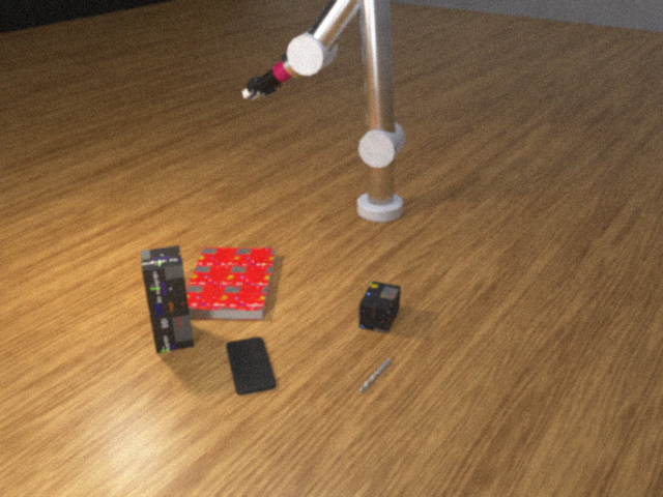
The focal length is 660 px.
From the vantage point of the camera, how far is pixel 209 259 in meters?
1.458

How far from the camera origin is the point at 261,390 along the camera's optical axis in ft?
3.674

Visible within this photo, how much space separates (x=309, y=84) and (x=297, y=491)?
6.773 feet

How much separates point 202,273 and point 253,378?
0.347m

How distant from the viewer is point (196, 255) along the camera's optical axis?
59.91 inches

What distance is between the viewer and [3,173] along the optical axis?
6.370 ft

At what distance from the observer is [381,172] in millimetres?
1614

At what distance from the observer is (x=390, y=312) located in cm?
124.1

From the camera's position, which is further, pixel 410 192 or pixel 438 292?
pixel 410 192

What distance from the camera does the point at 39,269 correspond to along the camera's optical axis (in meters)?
1.470

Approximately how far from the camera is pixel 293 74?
1573mm

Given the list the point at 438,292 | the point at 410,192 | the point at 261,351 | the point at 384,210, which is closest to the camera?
the point at 261,351

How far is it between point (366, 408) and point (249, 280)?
0.426 metres

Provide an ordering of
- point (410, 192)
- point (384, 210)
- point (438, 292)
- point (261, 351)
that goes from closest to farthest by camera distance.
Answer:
point (261, 351)
point (438, 292)
point (384, 210)
point (410, 192)

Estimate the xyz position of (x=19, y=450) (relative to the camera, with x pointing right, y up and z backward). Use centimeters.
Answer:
(-48.1, -31.2, -101.0)

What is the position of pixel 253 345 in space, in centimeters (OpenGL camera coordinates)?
(-14.5, -18.0, -121.9)

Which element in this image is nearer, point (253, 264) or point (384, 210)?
point (253, 264)

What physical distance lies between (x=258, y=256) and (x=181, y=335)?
31.8 centimetres

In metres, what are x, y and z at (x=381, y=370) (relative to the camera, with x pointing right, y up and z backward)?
(0.089, -0.215, -1.159)

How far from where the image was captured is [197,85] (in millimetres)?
2726

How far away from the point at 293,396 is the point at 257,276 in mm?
352

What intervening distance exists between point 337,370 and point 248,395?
0.164 m

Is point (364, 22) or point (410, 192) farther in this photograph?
point (410, 192)
